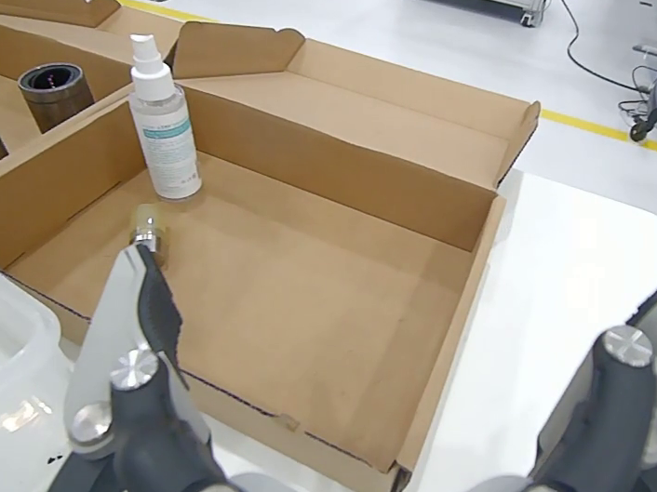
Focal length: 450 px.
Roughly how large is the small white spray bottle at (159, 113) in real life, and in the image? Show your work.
Physical size ≈ 13.5 cm
Edges: (140, 34), (181, 198)
Size in pixels = sqrt((181 - 140)^2 + (198 - 34)^2) = 169 px
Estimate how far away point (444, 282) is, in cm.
36.0
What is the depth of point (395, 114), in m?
0.53
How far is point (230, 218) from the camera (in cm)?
38.1
